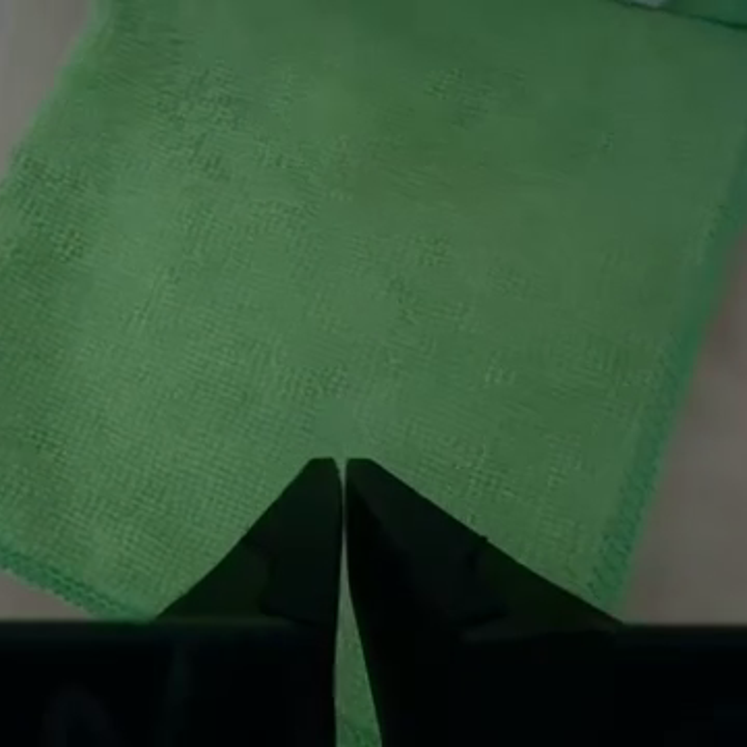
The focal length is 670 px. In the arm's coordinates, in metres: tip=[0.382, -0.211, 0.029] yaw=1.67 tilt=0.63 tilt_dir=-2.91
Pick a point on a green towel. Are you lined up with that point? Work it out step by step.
Green towel: at (353, 235)
Where the gripper would land if lowered vertically: (352, 512)
Offset right in the picture ≈ 0.003 m
Offset up in the picture ≈ 0.060 m
Picture right, in the arm's axes = (cos(yaw), sin(yaw)) = (cos(1.67), sin(1.67)) = (-0.099, 0.995)
Picture up, in the arm's axes = (-sin(yaw), cos(yaw)) = (-0.995, -0.099)
Move = offset right × picture right + offset up × picture up = 0.003 × (-0.099, 0.995) + 0.060 × (-0.995, -0.099) = (-0.060, -0.003) m
Goal = tip + move = (0.382, -0.211) + (-0.060, -0.003) = (0.322, -0.214) m
Length of the move = √((-0.060)² + (-0.003)²) = 0.060 m
Lined up (within 0.02 m)? 0.060 ≥ 0.02, so no
